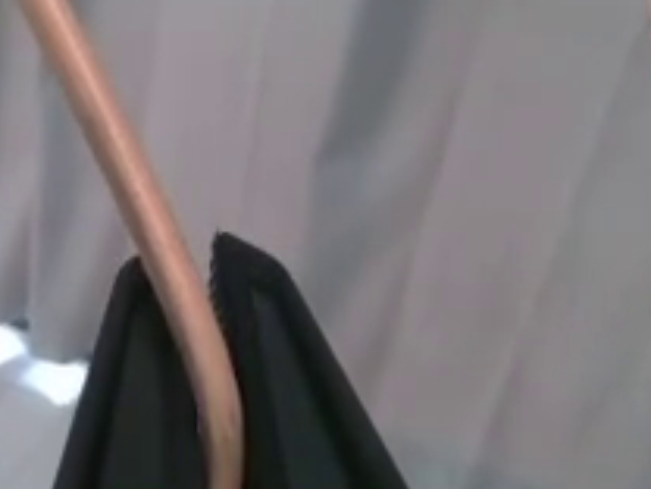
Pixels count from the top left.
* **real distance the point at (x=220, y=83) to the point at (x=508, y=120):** 0.34 meters.
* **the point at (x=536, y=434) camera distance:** 1.34 meters.
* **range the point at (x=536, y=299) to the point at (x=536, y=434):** 0.20 meters.
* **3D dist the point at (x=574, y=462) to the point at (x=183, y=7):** 0.73 meters.
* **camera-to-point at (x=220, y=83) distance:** 1.24 meters.
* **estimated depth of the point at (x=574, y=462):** 1.33 meters.
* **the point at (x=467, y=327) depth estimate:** 1.31 meters.
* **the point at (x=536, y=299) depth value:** 1.24 meters.
